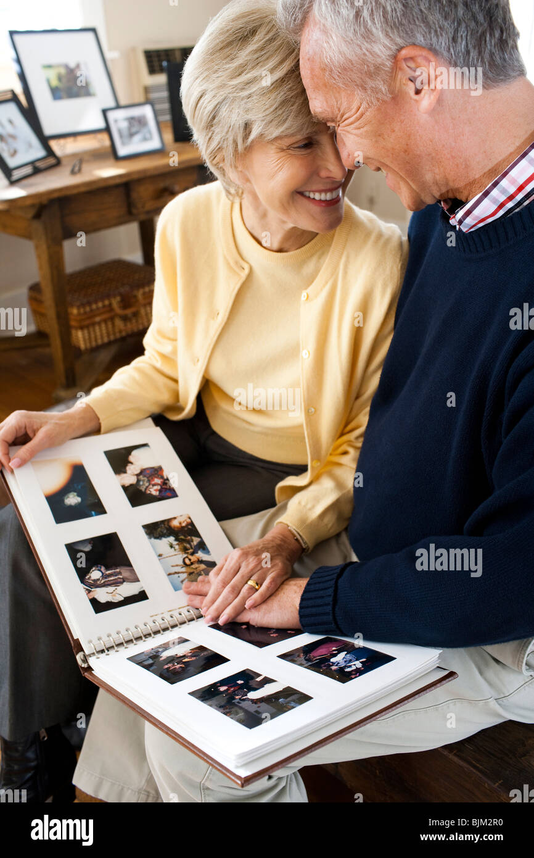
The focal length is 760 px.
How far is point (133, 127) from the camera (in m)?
2.865
